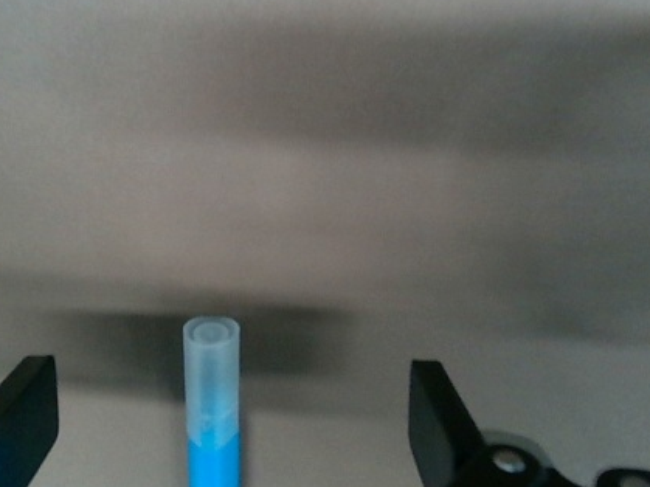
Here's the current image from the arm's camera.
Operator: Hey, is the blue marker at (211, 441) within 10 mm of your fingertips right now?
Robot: no
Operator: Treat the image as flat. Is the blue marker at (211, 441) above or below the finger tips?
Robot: below
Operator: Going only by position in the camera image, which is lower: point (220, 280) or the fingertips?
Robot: the fingertips
